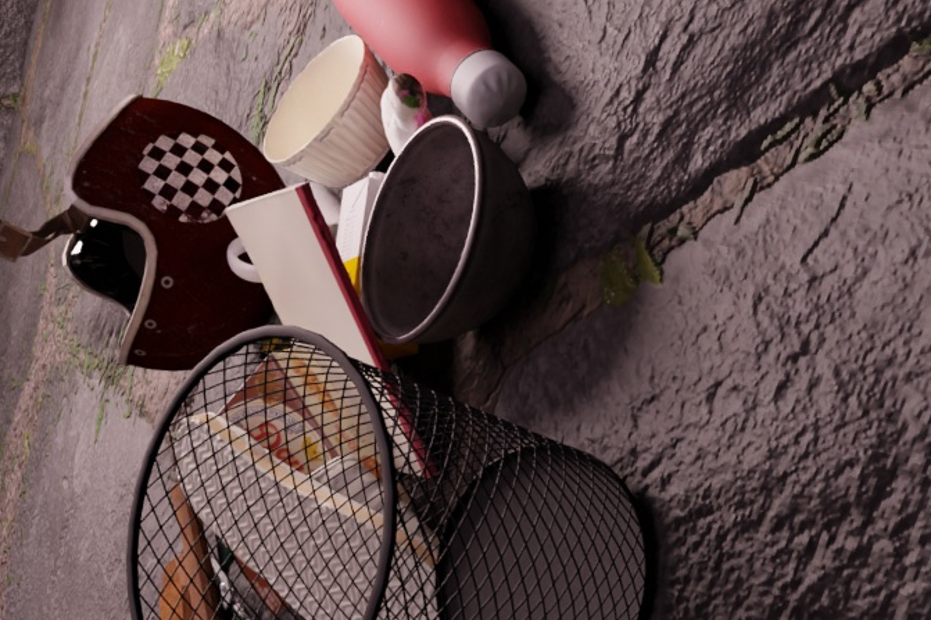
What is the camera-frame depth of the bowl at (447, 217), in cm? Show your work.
Edges: (443, 116), (443, 342)
True size across the line of sight ≈ 14.4 cm
Size in pixels = 342 − 116 = 226 px
Focal length ≈ 1270 px
Depth = focal length × true size ÷ size in pixels = 1270 × 14.4 ÷ 226 = 80.9 cm
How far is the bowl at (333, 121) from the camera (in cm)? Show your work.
Edges: (339, 38), (339, 189)
True size across the line of sight ≈ 11.9 cm
Size in pixels = 189 − 38 = 151 px
Depth = focal length × true size ÷ size in pixels = 1270 × 11.9 ÷ 151 = 100.1 cm
